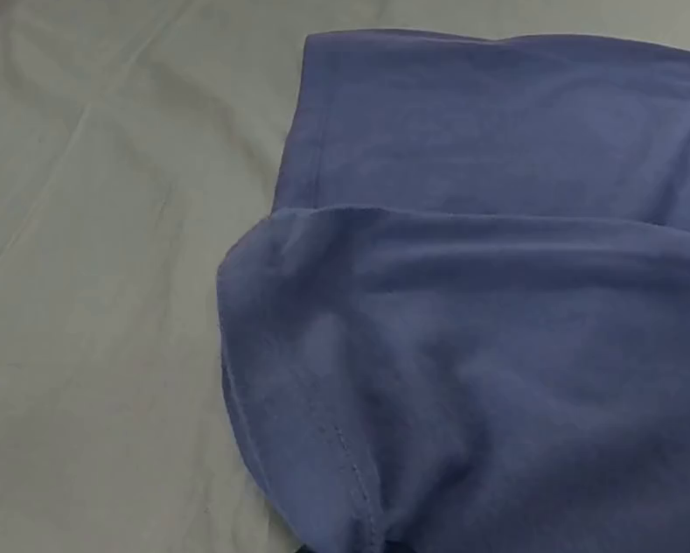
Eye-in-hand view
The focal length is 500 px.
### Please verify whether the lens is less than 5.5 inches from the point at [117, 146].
no

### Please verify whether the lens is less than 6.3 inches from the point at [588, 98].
no

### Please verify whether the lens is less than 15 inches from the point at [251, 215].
yes

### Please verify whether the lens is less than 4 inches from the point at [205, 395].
no

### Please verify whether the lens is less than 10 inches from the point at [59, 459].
yes

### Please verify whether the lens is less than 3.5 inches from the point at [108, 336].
no

